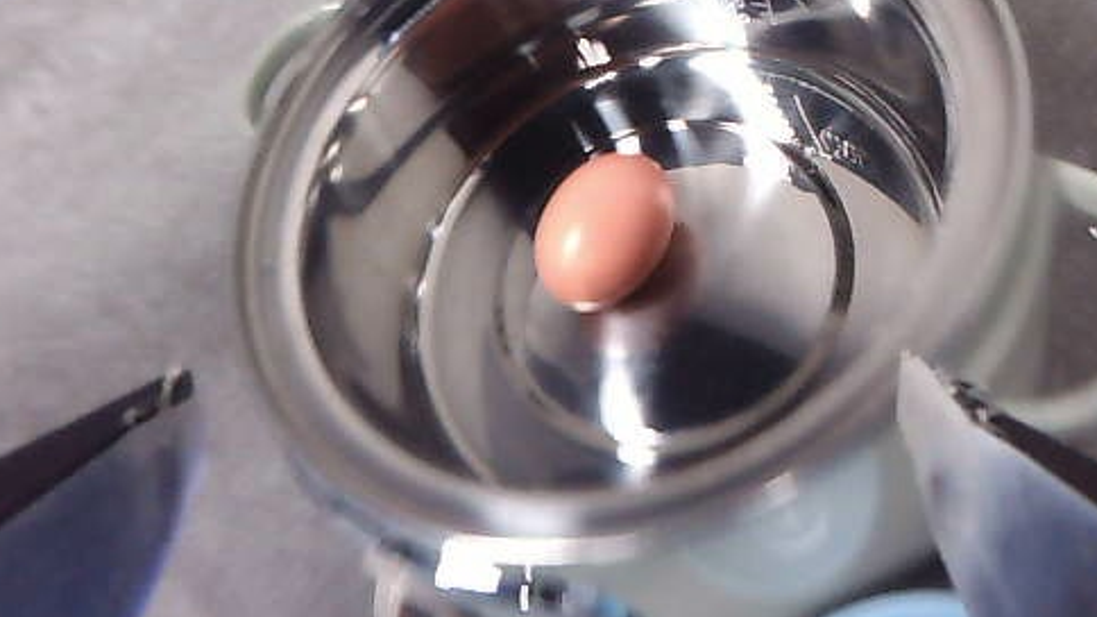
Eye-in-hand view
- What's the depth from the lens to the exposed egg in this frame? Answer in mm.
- Approximately 335 mm
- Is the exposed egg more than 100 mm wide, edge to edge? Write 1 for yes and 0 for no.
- 0
